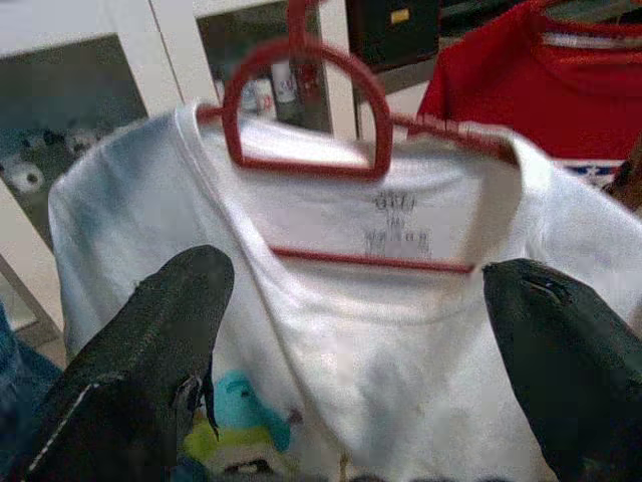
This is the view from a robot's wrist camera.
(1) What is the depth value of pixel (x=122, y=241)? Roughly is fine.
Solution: Its depth is about 10 inches.
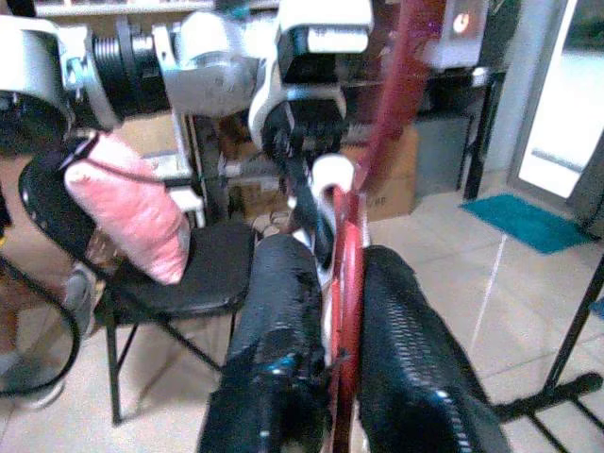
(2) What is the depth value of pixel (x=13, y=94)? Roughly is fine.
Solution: Its depth is about 10 inches.
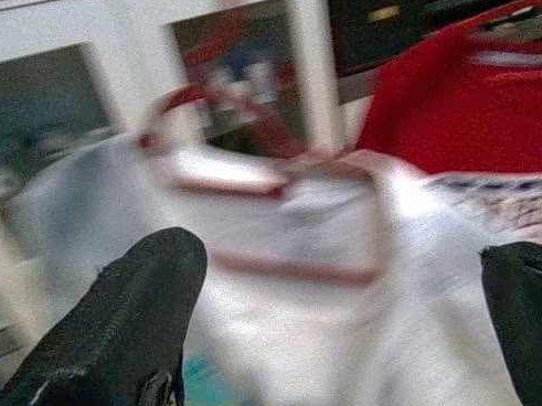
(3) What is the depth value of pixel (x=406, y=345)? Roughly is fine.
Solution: Its depth is about 9 inches.
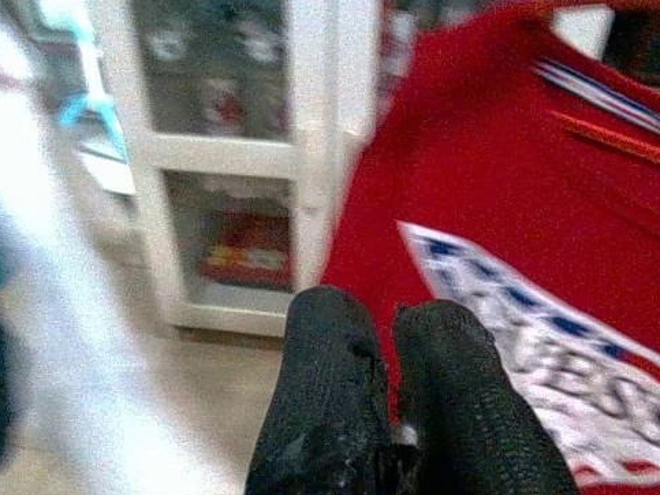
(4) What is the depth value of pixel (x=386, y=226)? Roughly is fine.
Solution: Its depth is about 14 inches.
